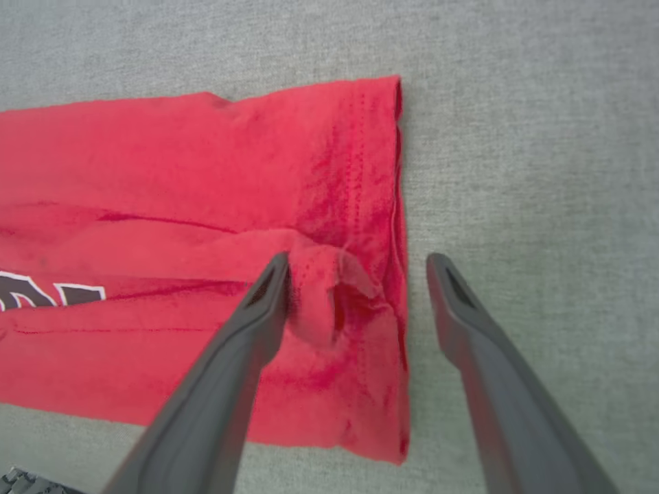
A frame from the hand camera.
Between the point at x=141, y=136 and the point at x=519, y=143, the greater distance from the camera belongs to the point at x=141, y=136.
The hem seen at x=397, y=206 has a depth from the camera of 12 centimetres.
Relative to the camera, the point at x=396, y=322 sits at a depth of 12 centimetres.
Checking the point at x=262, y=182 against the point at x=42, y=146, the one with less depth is the point at x=262, y=182.
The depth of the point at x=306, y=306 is 10 centimetres.
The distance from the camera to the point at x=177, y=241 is 15 centimetres.
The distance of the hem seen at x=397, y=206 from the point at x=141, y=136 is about 12 centimetres.
